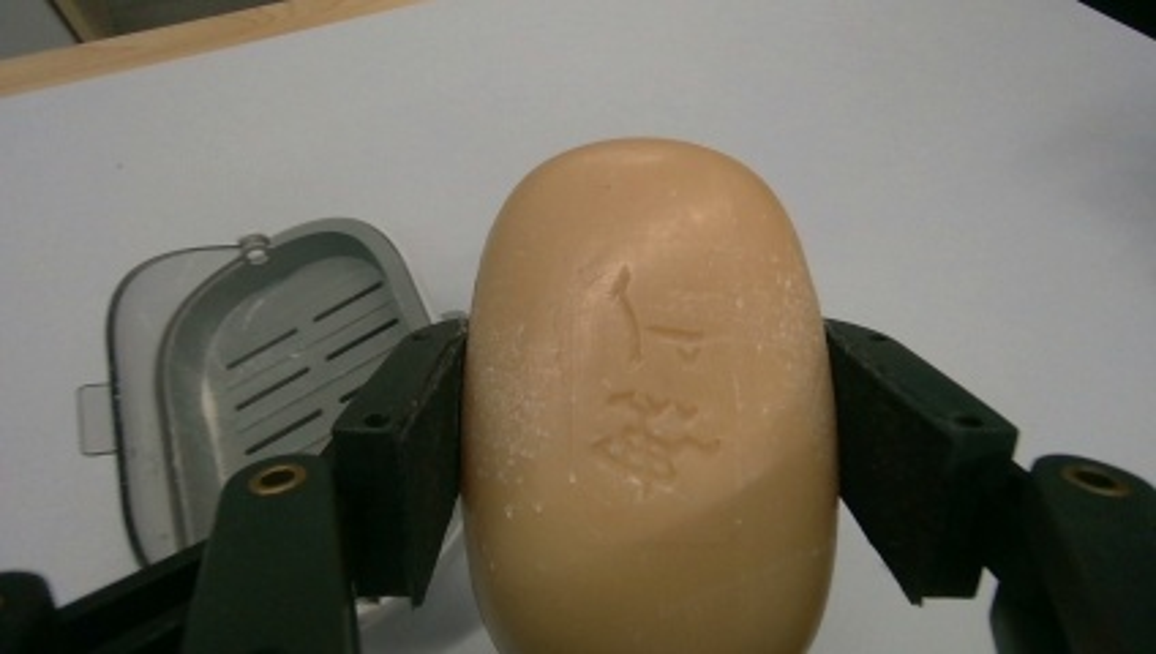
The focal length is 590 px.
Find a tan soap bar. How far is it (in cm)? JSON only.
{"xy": [647, 445], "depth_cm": 7.2}
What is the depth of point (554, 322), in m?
0.08
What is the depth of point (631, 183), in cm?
8.6
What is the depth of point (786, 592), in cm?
7.2
